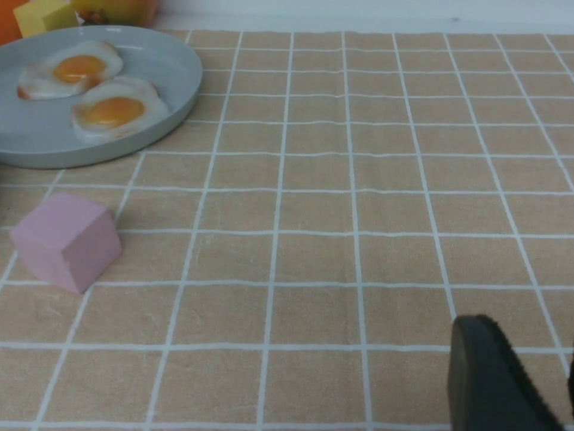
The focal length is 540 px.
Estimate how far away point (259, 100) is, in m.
0.426
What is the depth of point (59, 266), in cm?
27.3
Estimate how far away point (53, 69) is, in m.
0.438
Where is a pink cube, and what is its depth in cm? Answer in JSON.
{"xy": [66, 239], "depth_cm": 26.7}
